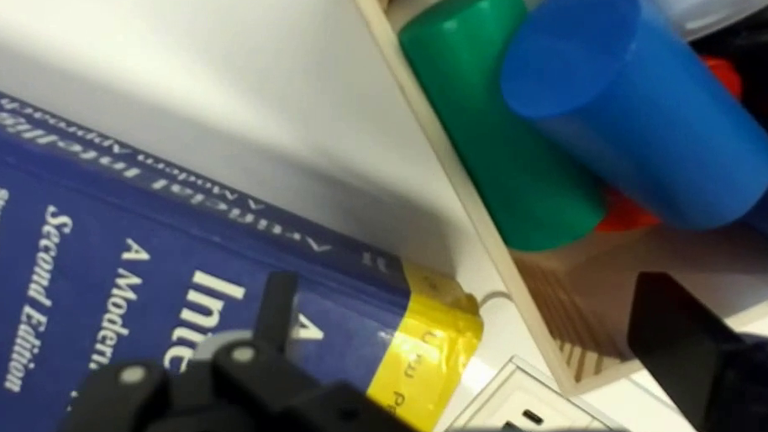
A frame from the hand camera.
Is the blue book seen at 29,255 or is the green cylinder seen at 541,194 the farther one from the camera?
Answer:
The blue book
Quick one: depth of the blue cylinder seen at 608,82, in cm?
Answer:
11.7 centimeters
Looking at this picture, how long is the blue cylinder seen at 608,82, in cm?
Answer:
6.5 centimeters
